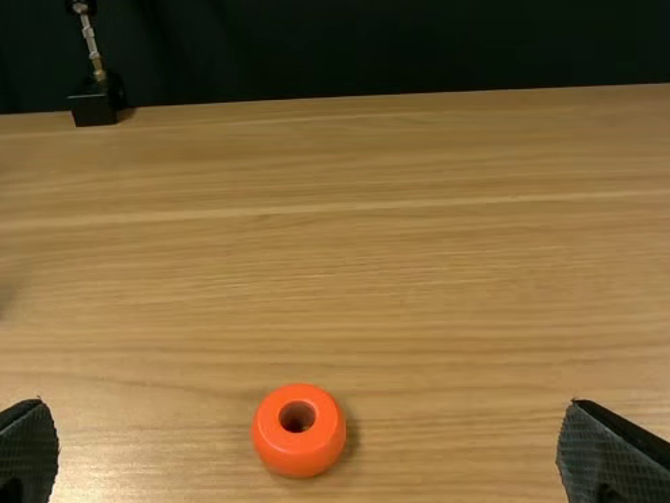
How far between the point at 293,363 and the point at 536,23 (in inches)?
22.09

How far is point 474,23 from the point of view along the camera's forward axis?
648 mm

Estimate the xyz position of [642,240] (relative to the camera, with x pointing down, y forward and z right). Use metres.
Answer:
(-0.008, 0.379, 0.216)

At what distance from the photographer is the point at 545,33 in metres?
0.653

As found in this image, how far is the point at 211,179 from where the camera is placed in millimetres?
457

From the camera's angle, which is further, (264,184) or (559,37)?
(559,37)

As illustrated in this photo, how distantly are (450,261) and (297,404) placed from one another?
16.3 cm

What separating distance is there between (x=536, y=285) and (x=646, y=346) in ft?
0.224

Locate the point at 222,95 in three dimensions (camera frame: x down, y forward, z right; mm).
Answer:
(-214, 707, -155)

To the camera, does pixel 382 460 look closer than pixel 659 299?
Yes

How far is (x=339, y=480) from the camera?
0.787 feet

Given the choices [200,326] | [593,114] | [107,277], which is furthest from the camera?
[593,114]

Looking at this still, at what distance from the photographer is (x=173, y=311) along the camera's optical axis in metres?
0.327

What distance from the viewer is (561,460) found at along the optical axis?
97 mm

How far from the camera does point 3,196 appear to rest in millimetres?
442

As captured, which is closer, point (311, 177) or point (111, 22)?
point (311, 177)

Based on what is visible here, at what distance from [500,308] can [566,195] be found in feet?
0.501

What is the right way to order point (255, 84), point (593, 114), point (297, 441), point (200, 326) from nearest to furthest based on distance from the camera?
point (297, 441) → point (200, 326) → point (593, 114) → point (255, 84)

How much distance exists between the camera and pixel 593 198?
42.4 centimetres

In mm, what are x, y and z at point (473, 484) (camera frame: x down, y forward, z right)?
(104, 239, 61)

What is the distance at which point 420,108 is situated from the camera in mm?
571

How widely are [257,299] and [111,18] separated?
1.688ft

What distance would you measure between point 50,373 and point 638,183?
454 mm
